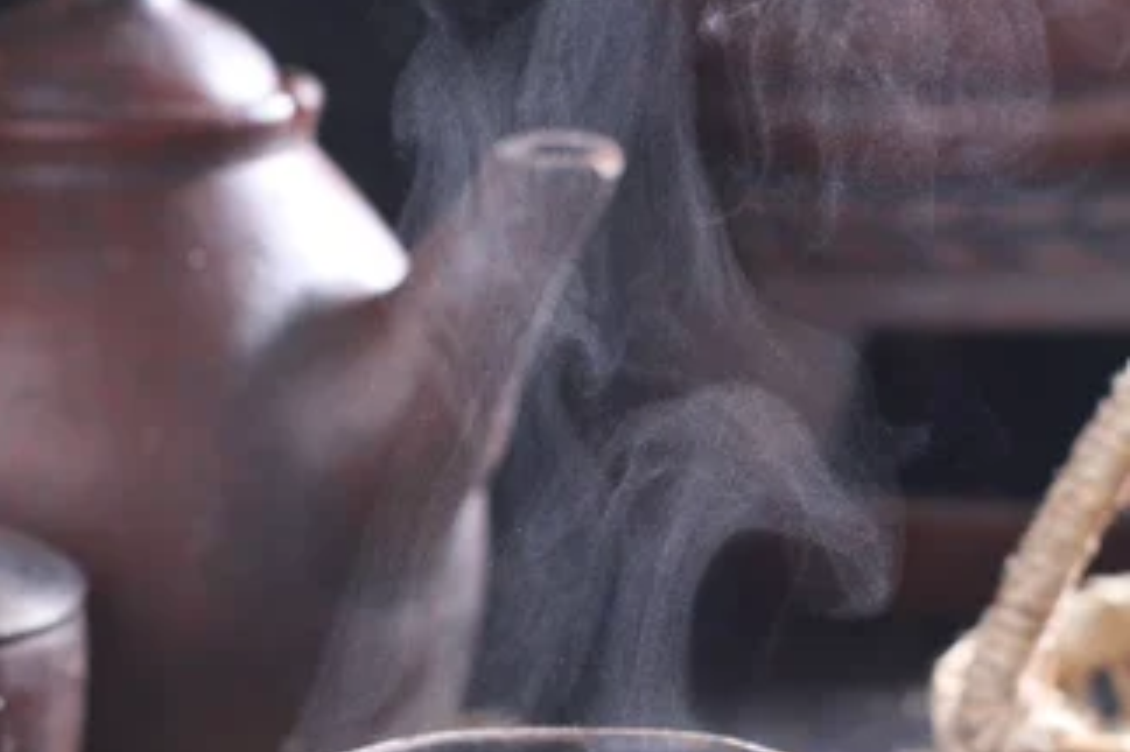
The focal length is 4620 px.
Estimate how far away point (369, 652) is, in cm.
93.0
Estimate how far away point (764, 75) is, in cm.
111.0
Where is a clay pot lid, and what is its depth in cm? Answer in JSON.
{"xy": [113, 43], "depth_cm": 93.9}
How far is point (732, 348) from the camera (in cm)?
112.2
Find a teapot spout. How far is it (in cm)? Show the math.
Position in the image: (502, 281)
Edge pixels: (463, 470), (561, 131)
Apparent span = sqrt((561 - 463)**2 + (470 - 131)**2) = 353 px
Physical span ~ 7.0 cm
Depth = focal length * physical span / apparent span = 4620 * 7.0 / 353 = 91.6 cm
